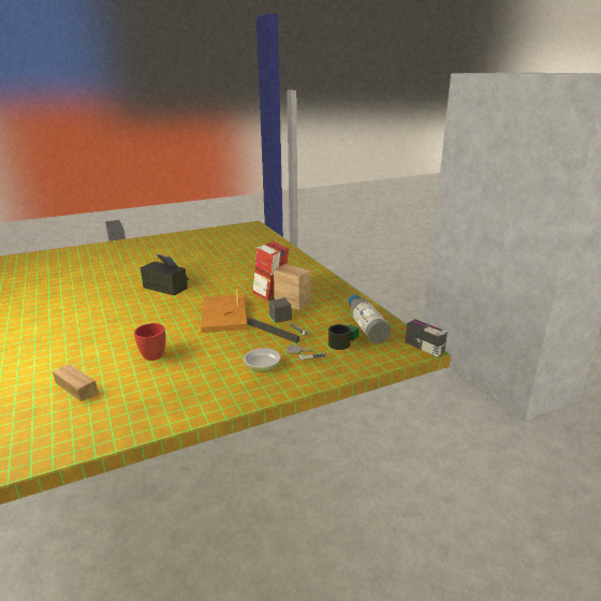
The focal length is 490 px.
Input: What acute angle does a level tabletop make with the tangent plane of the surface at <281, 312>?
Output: 89°
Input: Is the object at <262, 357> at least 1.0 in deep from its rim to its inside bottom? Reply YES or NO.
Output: NO
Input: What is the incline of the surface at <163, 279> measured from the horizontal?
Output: 89°
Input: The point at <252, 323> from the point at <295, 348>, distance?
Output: 5.4 in
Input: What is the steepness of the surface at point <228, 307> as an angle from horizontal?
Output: 1°
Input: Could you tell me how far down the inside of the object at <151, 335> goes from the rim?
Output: 2.0 in
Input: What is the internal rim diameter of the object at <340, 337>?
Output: 1.5 in
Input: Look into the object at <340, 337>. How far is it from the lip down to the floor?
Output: 1.3 in
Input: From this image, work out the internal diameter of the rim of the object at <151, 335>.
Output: 2.1 in
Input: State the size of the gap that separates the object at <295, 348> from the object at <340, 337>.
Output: 1.5 in
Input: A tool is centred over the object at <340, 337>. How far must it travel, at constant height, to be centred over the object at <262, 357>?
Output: 6.6 in
